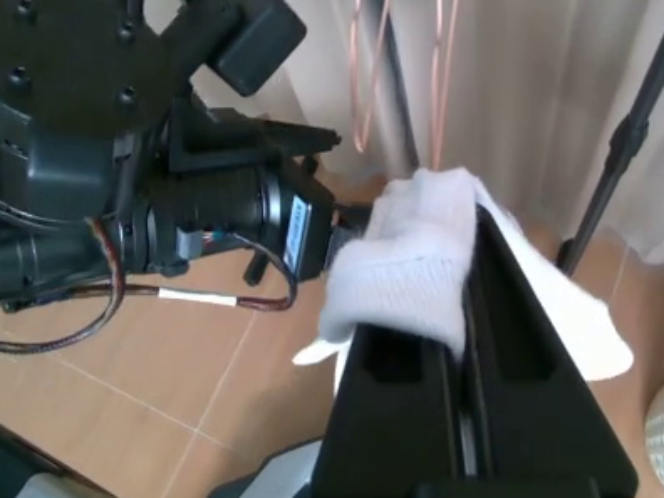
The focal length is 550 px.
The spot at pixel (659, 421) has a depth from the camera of 96 centimeters.
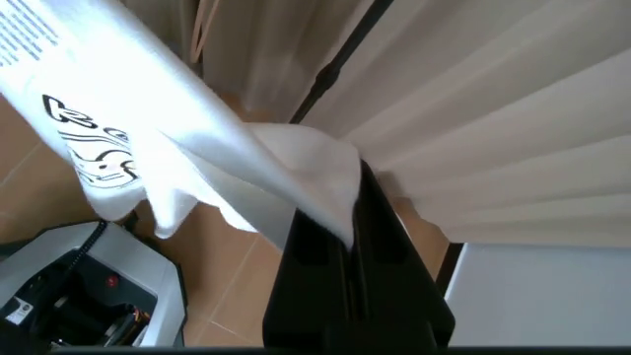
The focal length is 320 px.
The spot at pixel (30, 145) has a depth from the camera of 109 centimeters.
